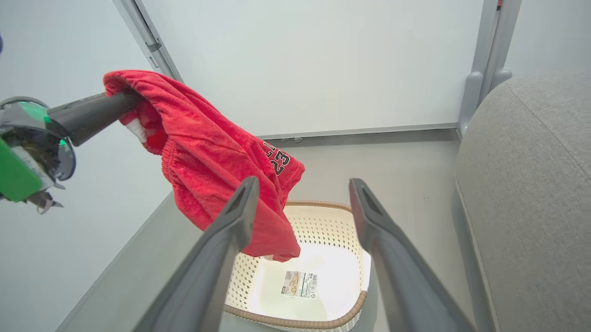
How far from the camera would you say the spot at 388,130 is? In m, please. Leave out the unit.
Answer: 0.773
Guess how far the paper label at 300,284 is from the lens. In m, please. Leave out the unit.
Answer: 0.510
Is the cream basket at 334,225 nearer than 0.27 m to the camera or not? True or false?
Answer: false
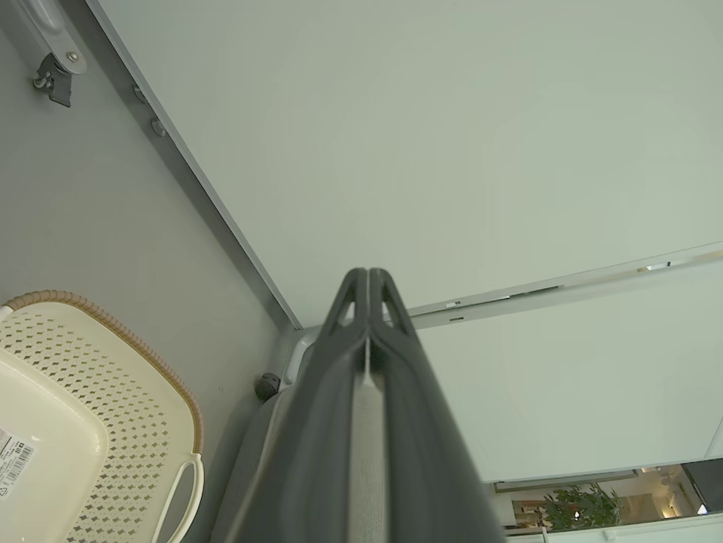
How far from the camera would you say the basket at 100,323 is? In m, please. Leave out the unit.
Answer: 0.388
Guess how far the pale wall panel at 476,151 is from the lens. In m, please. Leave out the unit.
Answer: 0.667
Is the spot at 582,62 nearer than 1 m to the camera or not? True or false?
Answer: true
